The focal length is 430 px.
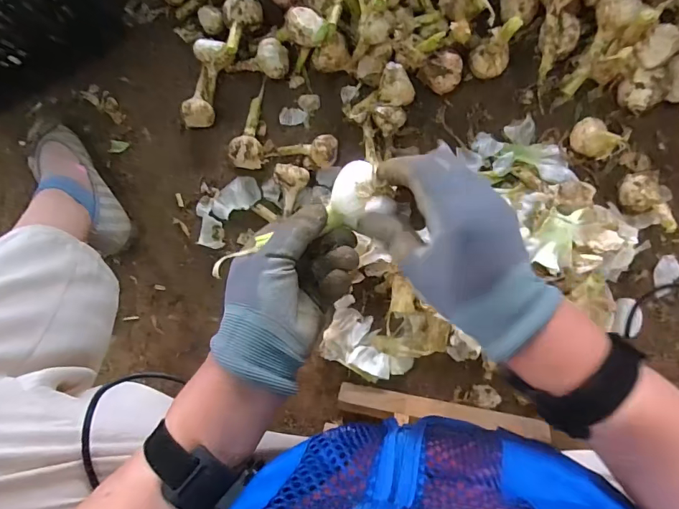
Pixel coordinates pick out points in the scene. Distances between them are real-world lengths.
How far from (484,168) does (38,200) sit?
599 mm

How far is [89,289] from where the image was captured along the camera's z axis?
0.499 meters

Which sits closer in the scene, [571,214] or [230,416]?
[230,416]

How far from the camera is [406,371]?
0.622m

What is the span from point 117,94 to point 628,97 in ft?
2.441

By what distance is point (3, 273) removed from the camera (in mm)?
449

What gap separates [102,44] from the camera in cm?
67.5

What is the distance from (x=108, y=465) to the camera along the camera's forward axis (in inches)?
12.46

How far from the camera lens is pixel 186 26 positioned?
0.660m

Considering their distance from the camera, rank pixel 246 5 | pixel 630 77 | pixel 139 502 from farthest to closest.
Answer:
pixel 246 5, pixel 630 77, pixel 139 502

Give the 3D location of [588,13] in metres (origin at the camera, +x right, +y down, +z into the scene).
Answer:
(0.335, -0.324, 0.577)

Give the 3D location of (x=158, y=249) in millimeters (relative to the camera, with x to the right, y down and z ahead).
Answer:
(-274, -7, 651)

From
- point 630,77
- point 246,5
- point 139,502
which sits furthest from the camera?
point 246,5

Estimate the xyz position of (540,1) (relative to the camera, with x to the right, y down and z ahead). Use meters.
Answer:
(0.262, -0.331, 0.561)

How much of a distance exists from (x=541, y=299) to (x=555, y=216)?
0.335 meters

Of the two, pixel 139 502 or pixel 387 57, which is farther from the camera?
pixel 387 57

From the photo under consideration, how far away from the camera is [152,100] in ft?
2.192

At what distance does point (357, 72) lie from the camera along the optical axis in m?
0.607

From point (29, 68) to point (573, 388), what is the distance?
0.849 meters

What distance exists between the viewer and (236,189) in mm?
625

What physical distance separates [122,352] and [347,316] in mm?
362

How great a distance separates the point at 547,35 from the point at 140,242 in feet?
2.121

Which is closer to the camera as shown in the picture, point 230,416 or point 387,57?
point 230,416
